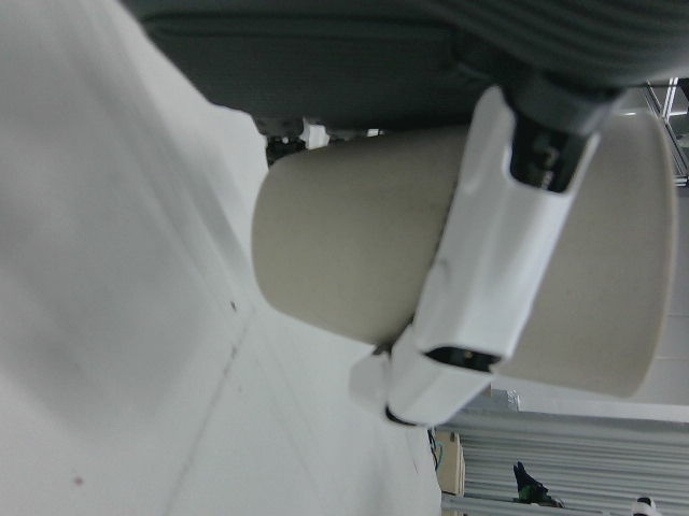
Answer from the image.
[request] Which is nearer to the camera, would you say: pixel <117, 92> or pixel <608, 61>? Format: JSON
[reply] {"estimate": "pixel <608, 61>"}
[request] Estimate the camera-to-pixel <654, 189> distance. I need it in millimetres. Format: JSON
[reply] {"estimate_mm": 95}
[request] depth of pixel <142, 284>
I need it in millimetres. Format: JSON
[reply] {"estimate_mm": 241}
